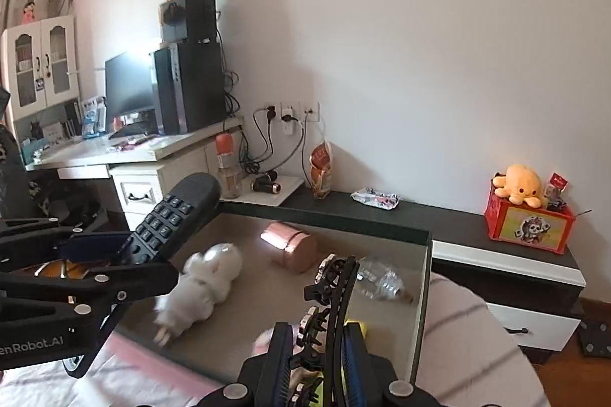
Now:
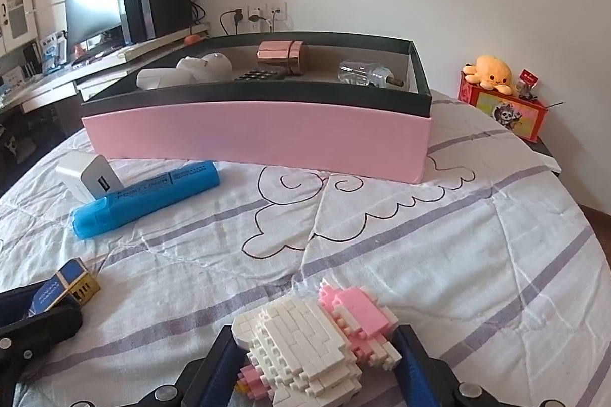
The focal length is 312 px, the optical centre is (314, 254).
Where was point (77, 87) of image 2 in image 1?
[109, 171]
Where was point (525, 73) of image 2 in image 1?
[554, 176]
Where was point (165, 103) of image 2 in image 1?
[164, 361]
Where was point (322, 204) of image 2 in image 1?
out of view
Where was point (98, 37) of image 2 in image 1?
[136, 114]
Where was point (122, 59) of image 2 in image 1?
[152, 156]
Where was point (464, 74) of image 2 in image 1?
[494, 186]
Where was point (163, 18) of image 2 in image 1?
[195, 112]
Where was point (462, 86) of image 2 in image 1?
[491, 196]
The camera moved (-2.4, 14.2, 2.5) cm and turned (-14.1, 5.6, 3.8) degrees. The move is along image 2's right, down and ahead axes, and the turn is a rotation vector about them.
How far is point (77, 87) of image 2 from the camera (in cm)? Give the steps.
In image 1: (109, 171)
Lens distortion: too large to triangulate
Depth ≈ 78.1 cm
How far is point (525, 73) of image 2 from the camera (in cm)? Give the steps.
In image 1: (554, 176)
Lens distortion: too large to triangulate
Depth ≈ 87.9 cm
